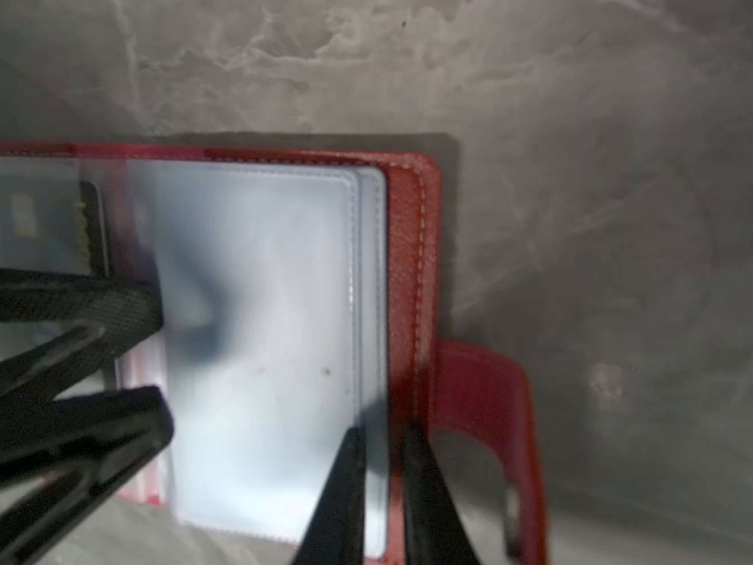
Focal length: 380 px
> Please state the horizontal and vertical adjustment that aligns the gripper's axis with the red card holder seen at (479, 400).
right 0.024 m / up 0.013 m
